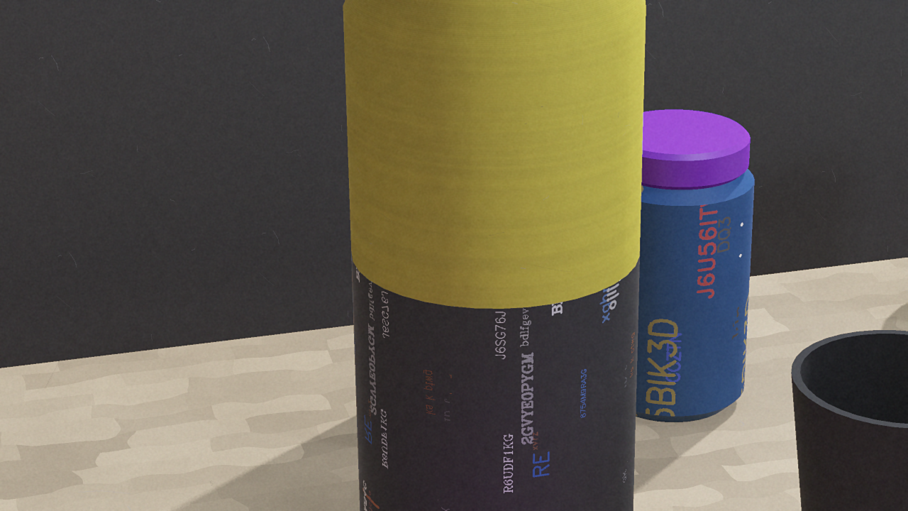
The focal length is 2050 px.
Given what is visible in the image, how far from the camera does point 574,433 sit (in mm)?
610

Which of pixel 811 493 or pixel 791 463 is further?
pixel 791 463

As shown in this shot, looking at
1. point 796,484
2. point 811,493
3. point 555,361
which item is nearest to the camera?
point 555,361

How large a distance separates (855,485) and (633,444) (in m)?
0.079

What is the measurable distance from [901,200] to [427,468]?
58.0 cm

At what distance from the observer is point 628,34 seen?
22.73 inches

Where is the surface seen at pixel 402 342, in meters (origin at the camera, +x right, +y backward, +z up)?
(-0.015, -0.602, -0.025)

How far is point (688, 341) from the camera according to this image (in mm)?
833

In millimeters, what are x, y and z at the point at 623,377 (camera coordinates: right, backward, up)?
(51, -620, -37)

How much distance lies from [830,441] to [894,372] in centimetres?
6.3

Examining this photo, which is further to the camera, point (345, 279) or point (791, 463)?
point (345, 279)

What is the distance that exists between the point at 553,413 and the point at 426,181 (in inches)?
3.20

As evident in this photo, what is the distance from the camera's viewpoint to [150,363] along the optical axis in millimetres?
912

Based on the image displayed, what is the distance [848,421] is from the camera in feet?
2.156

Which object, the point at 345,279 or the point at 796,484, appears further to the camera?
the point at 345,279

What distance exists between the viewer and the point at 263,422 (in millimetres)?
858

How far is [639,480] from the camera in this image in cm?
80.9

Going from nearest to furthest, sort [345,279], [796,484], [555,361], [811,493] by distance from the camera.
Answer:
[555,361] → [811,493] → [796,484] → [345,279]

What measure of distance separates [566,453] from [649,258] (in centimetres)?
22.2

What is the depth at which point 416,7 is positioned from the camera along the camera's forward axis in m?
0.564

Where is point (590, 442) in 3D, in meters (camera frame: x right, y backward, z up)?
(0.041, -0.615, -0.056)

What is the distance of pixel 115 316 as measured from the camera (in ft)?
3.385

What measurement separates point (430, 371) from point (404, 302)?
2.2 centimetres
